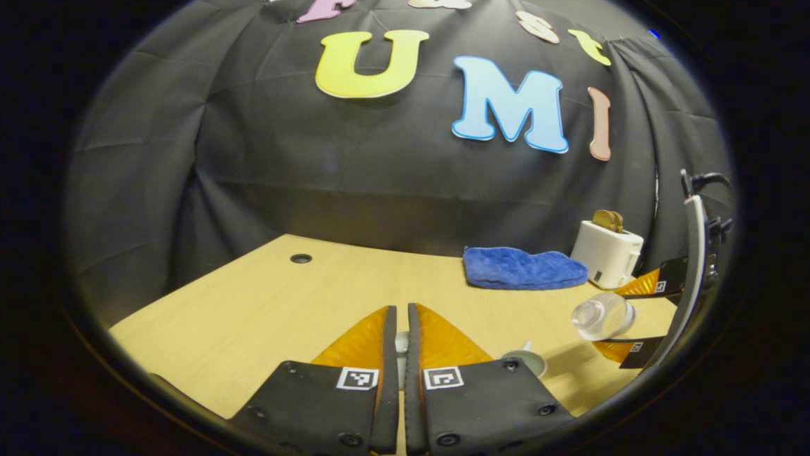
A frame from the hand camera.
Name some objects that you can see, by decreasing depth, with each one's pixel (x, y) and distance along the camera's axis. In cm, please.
- yellow letter U: [336, 75], 51.8 cm
- blue letter M: [536, 96], 50.7 cm
- blue towel: [509, 268], 50.0 cm

